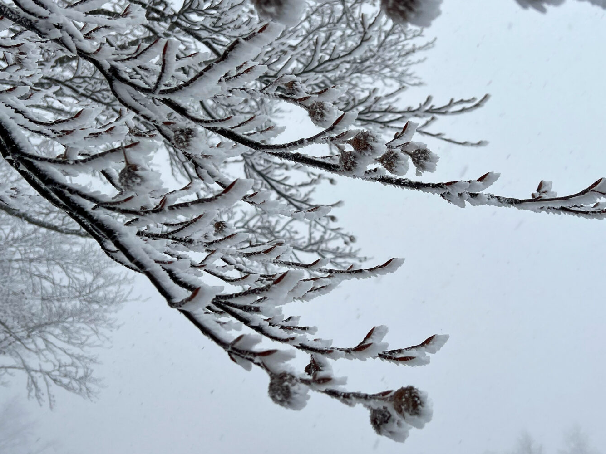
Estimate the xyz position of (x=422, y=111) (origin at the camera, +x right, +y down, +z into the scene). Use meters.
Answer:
(0.89, -0.85, 3.48)

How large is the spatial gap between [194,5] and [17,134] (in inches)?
102

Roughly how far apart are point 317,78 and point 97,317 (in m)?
8.33

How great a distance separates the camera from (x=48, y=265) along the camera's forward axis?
8.84 meters

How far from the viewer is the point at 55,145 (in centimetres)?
854

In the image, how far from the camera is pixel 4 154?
1.37 metres

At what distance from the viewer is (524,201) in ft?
4.12

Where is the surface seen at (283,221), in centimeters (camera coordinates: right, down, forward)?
(-23, -7, 581)

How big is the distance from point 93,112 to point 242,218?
3937mm

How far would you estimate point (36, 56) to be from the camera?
6.87 ft

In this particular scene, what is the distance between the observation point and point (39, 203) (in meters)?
3.15

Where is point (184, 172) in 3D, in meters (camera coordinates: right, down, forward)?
(-1.12, -0.52, 4.67)

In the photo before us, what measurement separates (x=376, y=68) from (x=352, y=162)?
450 centimetres

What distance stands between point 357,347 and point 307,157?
1.82ft

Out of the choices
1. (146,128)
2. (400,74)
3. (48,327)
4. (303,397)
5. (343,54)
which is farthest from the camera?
(48,327)

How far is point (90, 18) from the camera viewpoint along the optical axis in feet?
5.03

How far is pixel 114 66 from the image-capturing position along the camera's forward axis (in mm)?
1380

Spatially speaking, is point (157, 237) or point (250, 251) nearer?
point (157, 237)

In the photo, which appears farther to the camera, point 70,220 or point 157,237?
point 70,220

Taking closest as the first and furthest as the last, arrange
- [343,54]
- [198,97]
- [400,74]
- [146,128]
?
[198,97], [146,128], [343,54], [400,74]

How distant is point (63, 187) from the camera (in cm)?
119

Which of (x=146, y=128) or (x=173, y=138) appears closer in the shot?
(x=173, y=138)

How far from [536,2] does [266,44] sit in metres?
0.70
